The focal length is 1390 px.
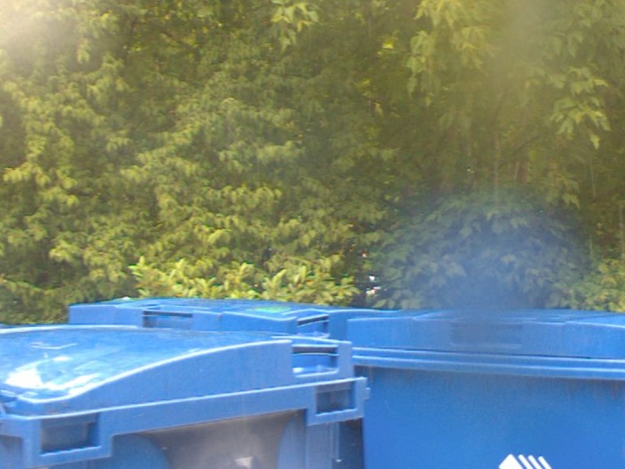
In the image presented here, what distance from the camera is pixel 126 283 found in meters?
8.70

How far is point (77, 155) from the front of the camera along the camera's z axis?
8.88m

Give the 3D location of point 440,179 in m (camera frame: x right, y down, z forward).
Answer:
(0.89, -0.37, 9.60)

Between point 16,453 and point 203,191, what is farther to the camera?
point 203,191

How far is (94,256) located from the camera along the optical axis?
8.43 metres

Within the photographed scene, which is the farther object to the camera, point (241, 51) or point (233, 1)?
point (241, 51)

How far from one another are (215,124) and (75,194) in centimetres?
167

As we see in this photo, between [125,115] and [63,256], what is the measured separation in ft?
3.45

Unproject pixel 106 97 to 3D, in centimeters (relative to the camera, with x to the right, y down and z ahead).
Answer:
(-123, -78, 852)

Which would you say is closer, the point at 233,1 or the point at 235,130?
the point at 233,1

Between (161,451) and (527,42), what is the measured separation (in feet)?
17.4

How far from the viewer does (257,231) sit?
8.28 meters

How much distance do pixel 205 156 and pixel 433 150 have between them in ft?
5.57

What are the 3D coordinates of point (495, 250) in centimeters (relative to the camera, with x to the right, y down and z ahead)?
(116, 9, 875)

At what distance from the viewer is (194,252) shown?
854 centimetres

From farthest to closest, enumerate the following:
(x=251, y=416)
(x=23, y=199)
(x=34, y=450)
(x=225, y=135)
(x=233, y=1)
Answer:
1. (x=23, y=199)
2. (x=225, y=135)
3. (x=233, y=1)
4. (x=251, y=416)
5. (x=34, y=450)

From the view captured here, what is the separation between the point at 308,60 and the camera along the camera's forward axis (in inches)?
368

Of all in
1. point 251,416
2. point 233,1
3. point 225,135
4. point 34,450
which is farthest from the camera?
point 225,135

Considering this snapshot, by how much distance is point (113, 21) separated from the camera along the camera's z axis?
8.33 meters

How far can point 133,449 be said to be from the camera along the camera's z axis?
2.91m

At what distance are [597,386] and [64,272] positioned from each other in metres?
6.31

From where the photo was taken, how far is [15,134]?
9.29m

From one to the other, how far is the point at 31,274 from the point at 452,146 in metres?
3.20
